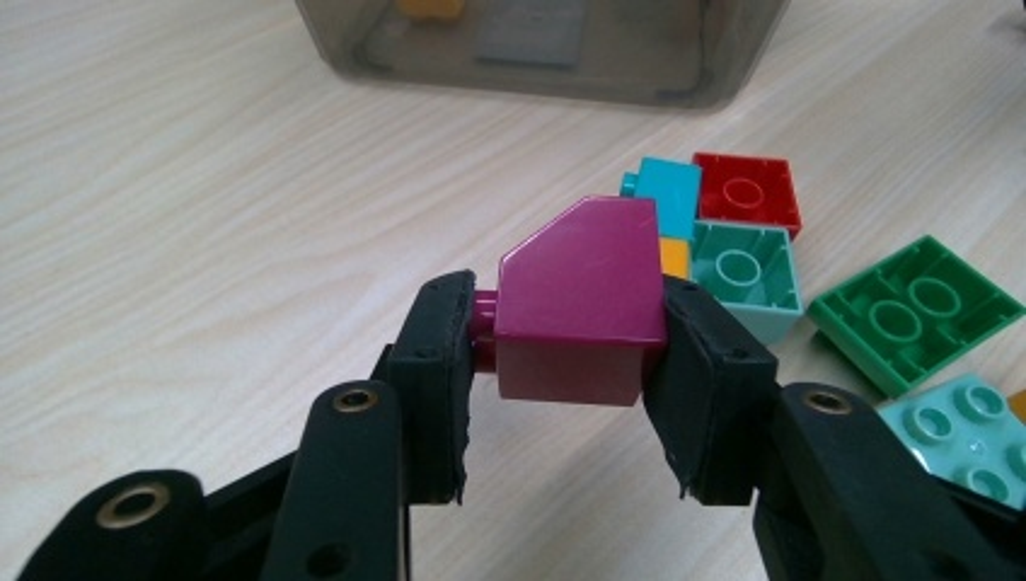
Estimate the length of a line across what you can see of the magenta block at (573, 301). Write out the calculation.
True size ~ 2.8 cm
Opposite edges: (497, 301), (661, 301)
Size in pixels = 661 - 497 = 164 px
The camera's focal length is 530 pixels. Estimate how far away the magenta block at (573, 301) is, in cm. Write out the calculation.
Distance = focal length * true size / size in pixels = 530 * 2.8 / 164 = 9.0 cm
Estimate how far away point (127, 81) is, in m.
0.254
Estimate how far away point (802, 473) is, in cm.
6.1
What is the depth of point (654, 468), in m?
0.147
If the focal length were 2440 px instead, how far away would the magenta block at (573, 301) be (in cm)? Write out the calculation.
Distance = focal length * true size / size in pixels = 2440 * 2.8 / 164 = 41.7 cm
